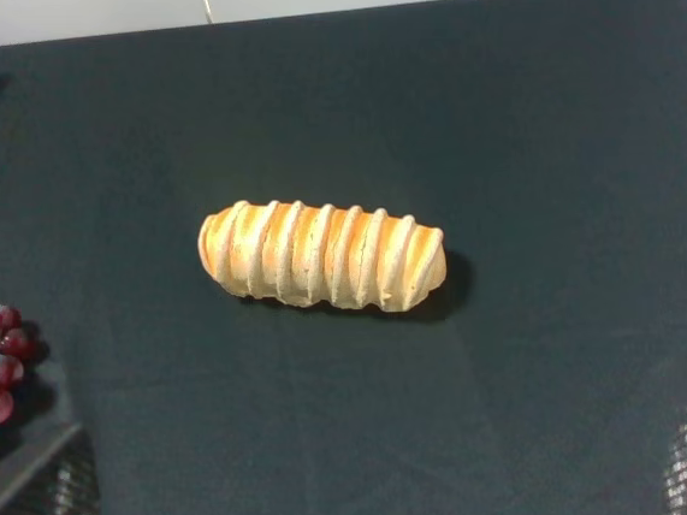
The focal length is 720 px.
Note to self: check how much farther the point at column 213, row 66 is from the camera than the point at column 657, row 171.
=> roughly 121 millimeters
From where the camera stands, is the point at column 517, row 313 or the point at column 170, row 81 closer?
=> the point at column 517, row 313
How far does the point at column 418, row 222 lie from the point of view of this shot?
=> roughly 487 millimeters
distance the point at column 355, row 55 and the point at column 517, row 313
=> roughly 295 millimeters
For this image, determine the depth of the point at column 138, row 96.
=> roughly 602 millimeters
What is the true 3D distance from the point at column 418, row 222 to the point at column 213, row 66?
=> roughly 254 millimeters
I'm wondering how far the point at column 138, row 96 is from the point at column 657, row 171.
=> roughly 403 millimeters
